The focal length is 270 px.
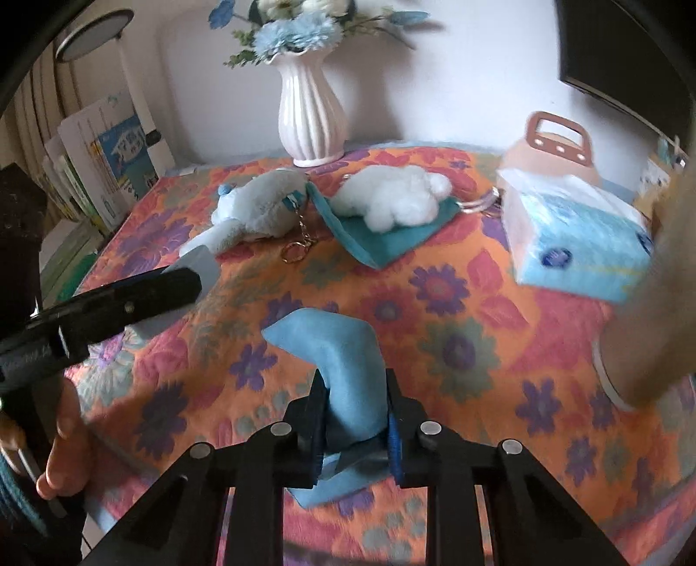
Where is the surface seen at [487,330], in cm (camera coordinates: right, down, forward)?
(7.8, 1.3, 14.0)

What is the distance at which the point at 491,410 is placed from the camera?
112 millimetres

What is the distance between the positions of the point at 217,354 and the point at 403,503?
0.135 metres

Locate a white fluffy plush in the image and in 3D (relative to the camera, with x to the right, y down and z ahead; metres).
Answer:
(392, 196), at (0.030, -0.081, 0.182)

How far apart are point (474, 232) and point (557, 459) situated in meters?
0.174

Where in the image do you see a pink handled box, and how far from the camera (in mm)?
[553, 144], 158 mm

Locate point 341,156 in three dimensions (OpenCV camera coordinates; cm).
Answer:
(-1.4, -21.0, 33.2)

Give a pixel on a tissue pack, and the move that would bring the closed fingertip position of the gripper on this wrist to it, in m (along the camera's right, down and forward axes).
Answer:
(574, 235), offset (0.129, -0.078, -0.018)

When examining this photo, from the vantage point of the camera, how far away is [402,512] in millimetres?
90

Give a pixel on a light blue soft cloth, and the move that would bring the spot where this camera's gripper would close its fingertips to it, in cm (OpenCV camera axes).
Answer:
(344,353), offset (-0.3, -2.1, -3.8)

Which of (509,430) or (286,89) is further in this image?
(286,89)

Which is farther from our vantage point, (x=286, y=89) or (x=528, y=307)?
(x=286, y=89)

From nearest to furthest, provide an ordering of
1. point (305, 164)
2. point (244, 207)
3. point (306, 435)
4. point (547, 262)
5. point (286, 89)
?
point (306, 435) < point (547, 262) < point (244, 207) < point (286, 89) < point (305, 164)

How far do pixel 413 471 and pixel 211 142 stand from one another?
60.2 centimetres

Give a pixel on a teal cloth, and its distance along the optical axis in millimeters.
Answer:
(392, 240), 191 millimeters

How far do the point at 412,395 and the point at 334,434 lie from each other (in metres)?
0.053

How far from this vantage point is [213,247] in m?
0.187

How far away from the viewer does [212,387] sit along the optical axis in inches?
5.44

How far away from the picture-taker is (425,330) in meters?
0.146

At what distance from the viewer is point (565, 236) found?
0.374ft

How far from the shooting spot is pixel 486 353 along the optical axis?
13.1cm

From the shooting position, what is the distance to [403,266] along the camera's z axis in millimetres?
180
